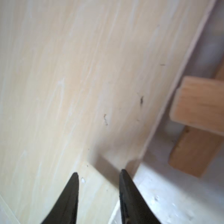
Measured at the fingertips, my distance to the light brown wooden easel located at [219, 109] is 8.4 cm.
